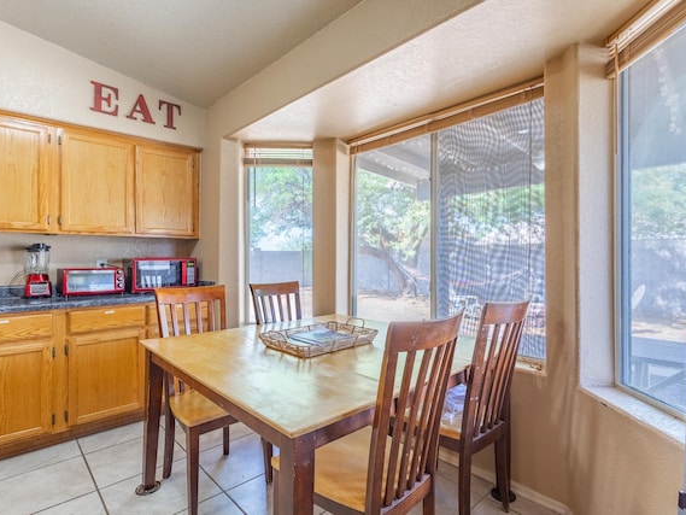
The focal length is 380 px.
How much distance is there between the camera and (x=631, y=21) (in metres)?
1.47

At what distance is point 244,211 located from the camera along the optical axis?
3239mm

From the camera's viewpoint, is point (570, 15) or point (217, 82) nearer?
point (570, 15)

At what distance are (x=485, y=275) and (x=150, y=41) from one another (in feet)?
8.37

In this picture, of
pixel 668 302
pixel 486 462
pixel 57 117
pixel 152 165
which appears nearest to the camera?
pixel 668 302

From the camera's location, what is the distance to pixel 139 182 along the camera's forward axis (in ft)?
9.72

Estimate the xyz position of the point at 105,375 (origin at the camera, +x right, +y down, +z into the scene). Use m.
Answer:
(-1.60, 0.80, 2.56)

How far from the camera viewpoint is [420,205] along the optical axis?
2.59 meters

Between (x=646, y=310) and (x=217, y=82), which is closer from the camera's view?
(x=646, y=310)

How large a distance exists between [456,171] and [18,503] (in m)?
2.90

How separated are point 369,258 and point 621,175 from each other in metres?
1.71

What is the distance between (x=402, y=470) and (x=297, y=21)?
222 cm

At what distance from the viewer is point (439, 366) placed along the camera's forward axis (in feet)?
3.80

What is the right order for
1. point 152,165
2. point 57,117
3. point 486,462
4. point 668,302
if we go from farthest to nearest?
point 152,165 → point 57,117 → point 486,462 → point 668,302

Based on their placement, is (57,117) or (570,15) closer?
(570,15)

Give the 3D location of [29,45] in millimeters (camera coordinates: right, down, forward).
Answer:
(-2030, -1374, 2465)

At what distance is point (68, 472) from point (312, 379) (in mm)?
1767

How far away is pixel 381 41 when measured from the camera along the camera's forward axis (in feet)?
5.86

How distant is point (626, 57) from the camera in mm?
1555

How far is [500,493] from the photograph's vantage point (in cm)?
175

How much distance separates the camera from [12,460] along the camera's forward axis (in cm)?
223

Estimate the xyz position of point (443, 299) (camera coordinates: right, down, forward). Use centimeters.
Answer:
(66, 28, 245)

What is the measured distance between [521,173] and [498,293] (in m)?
0.68
